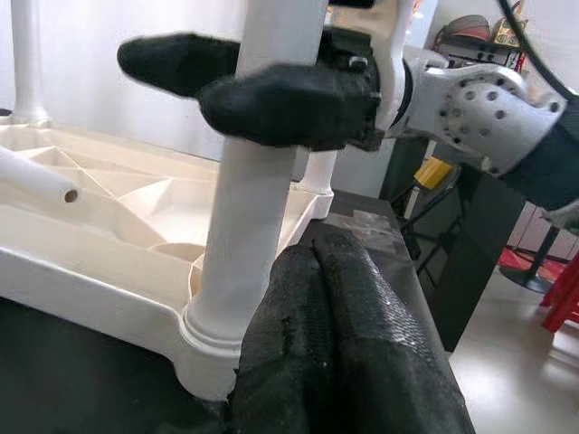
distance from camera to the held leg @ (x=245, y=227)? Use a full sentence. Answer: The camera sees the held leg @ (x=245, y=227) at a depth of 185 millimeters.
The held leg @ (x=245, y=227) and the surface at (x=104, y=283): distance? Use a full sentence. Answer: Measured in 3D, the distance from the held leg @ (x=245, y=227) to the surface at (x=104, y=283) is 98 millimeters.
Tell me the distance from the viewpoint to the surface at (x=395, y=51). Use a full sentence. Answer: The distance between the camera and the surface at (x=395, y=51) comes out to 190 millimeters.
